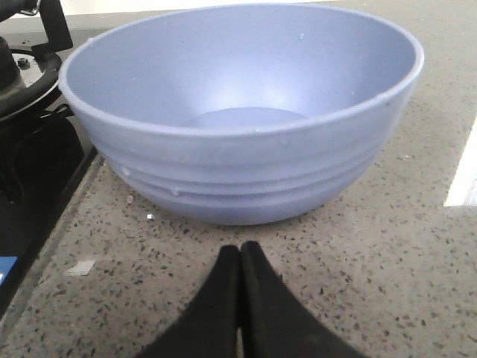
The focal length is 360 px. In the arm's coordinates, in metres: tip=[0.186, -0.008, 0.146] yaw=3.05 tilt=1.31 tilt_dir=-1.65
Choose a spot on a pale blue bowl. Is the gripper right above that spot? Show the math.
Pale blue bowl: pixel (238, 120)
Spot straight below the gripper: (249, 325)
Offset right in the picture ≈ 0.000 m
Offset up in the picture ≈ 0.133 m
Picture right, in the arm's axes = (cos(yaw), sin(yaw)) = (cos(3.05), sin(3.05)) = (-0.996, 0.091)
Picture up, in the arm's axes = (-sin(yaw), cos(yaw)) = (-0.091, -0.996)
Move = offset right × picture right + offset up × picture up = 0.000 × (-0.996, 0.091) + 0.133 × (-0.091, -0.996) = (-0.012, -0.132) m
New position = tip + move = (0.186, -0.008) + (-0.012, -0.132) = (0.174, -0.140) m
Distance to move = √((-0.012)² + (-0.132)²) = 0.133 m
Lined up (within 0.02 m)? 0.133 ≥ 0.02, so no
